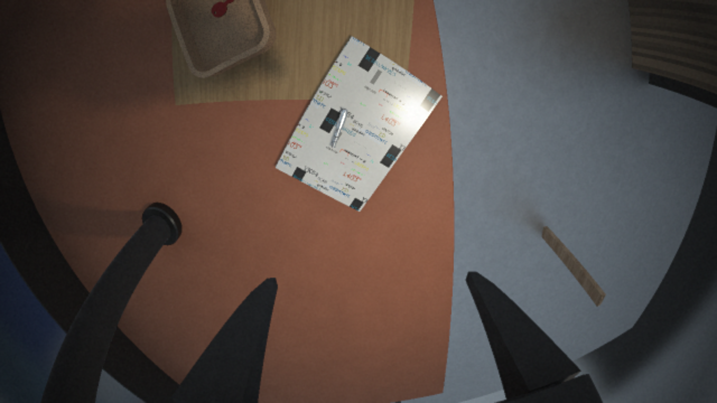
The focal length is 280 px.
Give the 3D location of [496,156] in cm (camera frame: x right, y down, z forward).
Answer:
(77.5, -25.4, 143.5)

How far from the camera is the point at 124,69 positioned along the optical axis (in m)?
0.324

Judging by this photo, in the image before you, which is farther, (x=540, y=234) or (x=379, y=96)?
(x=540, y=234)

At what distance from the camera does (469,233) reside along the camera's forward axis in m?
1.683

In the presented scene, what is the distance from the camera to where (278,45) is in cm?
33.8

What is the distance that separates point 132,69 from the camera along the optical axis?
0.326m

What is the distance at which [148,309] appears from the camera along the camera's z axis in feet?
1.990

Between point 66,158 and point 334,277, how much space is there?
67.3 centimetres

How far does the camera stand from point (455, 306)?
2.028 m

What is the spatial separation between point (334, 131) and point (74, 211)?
0.684 metres

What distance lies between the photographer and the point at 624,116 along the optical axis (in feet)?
4.250

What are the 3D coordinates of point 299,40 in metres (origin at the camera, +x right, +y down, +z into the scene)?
(-0.081, -0.220, 0.338)

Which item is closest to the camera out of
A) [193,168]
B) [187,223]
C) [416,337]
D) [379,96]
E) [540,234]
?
[379,96]

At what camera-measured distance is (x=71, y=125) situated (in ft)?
1.150

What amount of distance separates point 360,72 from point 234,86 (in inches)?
7.23

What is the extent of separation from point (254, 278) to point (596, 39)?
6.811ft

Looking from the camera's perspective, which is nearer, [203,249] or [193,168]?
[193,168]
